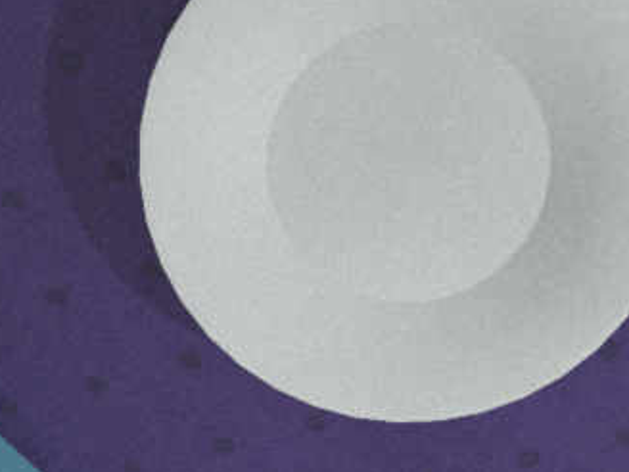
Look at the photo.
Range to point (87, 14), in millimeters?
232 millimeters

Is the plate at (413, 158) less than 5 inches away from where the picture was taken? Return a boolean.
false

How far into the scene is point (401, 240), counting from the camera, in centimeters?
24.0 centimeters

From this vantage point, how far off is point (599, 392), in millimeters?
255 millimeters

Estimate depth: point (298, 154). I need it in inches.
9.2 inches

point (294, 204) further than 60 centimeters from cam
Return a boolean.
false

